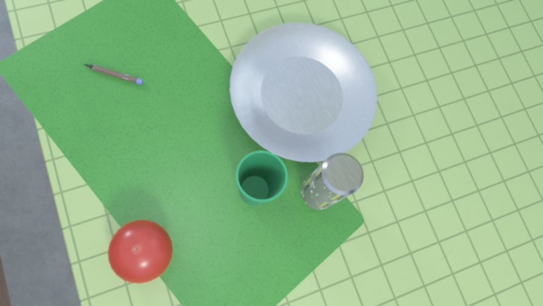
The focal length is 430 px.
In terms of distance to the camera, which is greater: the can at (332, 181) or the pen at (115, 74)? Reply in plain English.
It's the pen.
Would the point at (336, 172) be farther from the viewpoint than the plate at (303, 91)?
No.
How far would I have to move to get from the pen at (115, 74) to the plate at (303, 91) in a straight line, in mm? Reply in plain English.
roughly 289 mm
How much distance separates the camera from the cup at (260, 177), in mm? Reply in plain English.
Roughly 638 mm.
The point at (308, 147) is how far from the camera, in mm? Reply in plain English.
Roughly 652 mm from the viewpoint.
